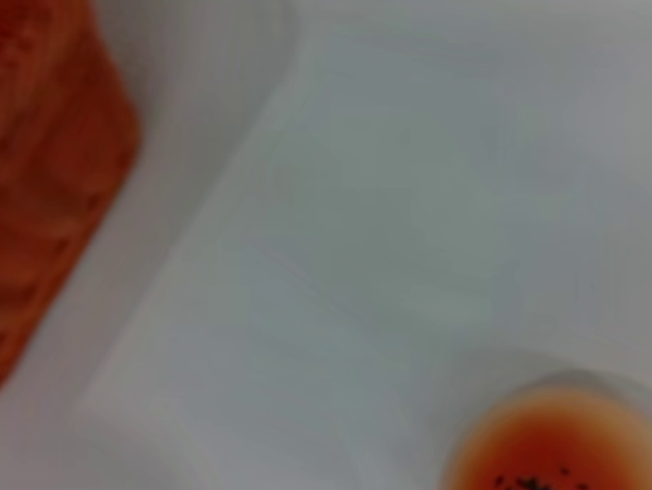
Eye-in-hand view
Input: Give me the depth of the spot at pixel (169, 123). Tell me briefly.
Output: The depth of the spot at pixel (169, 123) is 30.0 cm.
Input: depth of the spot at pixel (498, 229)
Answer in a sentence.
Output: The range from the camera to the spot at pixel (498, 229) is 24.9 cm.
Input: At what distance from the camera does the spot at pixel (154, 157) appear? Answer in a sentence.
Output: In camera coordinates, the spot at pixel (154, 157) has a depth of 28.3 cm.
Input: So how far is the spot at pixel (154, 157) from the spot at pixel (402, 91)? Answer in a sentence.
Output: A straight line from the spot at pixel (154, 157) to the spot at pixel (402, 91) would be 9.4 cm long.
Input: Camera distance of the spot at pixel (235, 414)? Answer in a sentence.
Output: The image puts the spot at pixel (235, 414) at a depth of 26.5 cm.
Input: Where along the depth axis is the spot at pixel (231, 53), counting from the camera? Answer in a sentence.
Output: The spot at pixel (231, 53) has a depth from the camera of 29.9 cm.
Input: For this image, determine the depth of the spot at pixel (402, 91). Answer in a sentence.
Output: In camera coordinates, the spot at pixel (402, 91) has a depth of 26.9 cm.
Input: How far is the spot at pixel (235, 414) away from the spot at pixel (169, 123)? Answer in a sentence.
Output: The spot at pixel (235, 414) and the spot at pixel (169, 123) are 11.6 cm apart.
